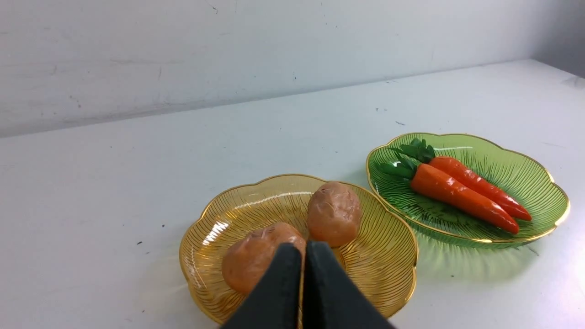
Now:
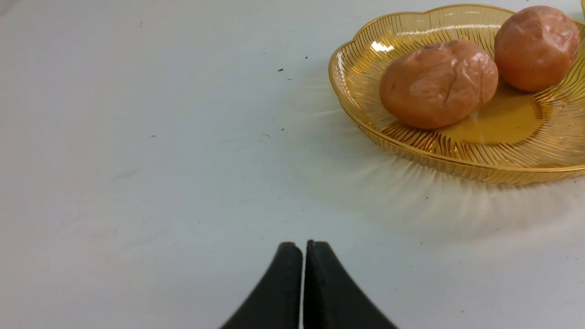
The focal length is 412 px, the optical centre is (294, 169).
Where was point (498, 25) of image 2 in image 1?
[310, 192]
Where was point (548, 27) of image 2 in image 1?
[337, 205]
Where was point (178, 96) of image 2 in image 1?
[40, 286]
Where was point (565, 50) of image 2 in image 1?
[350, 221]
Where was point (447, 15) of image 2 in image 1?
[273, 186]
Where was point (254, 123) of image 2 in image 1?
[116, 307]
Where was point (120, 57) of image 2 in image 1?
out of view
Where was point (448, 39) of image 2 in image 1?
[276, 205]
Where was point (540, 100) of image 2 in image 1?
[343, 253]
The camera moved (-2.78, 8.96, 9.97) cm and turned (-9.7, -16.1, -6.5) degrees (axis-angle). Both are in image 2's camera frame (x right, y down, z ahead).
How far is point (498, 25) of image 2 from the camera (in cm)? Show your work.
Same point in image 1: (310, 192)
Lens distortion: small
With the camera's turn undone = (310, 192) rotated by (9.7, 16.1, 6.5) degrees = (432, 130)
Disparity in y = 130 − 25 = 105 px
Pixels from centre = 130 − 169 = -39 px
Depth = (focal length × move down − pixels from centre × move ahead) / disparity = (412 × 8.96 − (-39) × 9.97) / 105 = (3691.52 − (-388.83)) / 105 = 4080.35 / 105 = 38.9 cm
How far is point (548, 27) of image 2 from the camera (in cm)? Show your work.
Same point in image 1: (337, 205)
Lens distortion: small
With the camera's turn undone = (337, 205) rotated by (9.7, 16.1, 6.5) degrees = (460, 147)
Disparity in y = 147 − 27 = 120 px
Pixels from centre = 147 − 169 = -22 px
Depth = (focal length × move down − pixels from centre × move ahead) / disparity = (412 × 8.96 − (-22) × 9.97) / 120 = (3691.52 − (-219.34)) / 120 = 3910.86 / 120 = 32.6 cm
